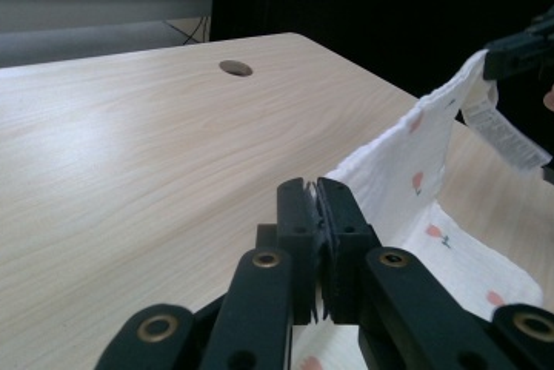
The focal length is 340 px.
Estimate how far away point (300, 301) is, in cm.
7.9
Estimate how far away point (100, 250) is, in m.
0.226
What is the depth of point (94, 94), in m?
0.351
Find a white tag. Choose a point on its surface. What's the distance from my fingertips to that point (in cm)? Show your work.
Where the fingertips would meet: pixel (307, 207), depth: about 11.4 cm
White tag: pixel (522, 153), depth: about 28.2 cm
Forward = object depth - fingertip depth = 28.2 - 11.4 = 16.8 cm
Right of the fingertips: about 19.8 cm
Down from the fingertips: about -3.5 cm
Straight-line distance = sqrt(forward^2 + right^2 + down^2) = sqrt(16.8^2 + 19.8^2 + (-3.5)^2) = 26.2 cm
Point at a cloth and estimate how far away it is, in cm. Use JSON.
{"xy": [488, 275], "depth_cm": 30.2}
